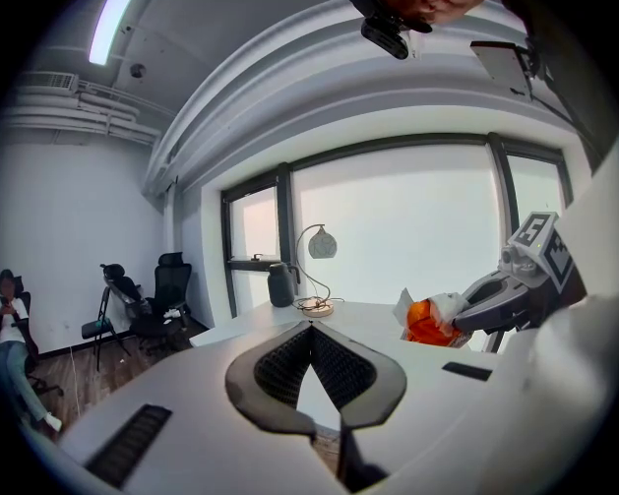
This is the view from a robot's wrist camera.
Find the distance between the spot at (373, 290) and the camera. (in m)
1.030 m
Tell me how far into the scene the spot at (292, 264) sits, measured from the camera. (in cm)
123.1 cm
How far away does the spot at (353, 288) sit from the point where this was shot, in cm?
109.7 cm
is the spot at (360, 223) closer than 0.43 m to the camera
no
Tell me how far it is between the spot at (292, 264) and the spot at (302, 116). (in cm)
111.2 cm
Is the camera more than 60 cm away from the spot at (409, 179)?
yes
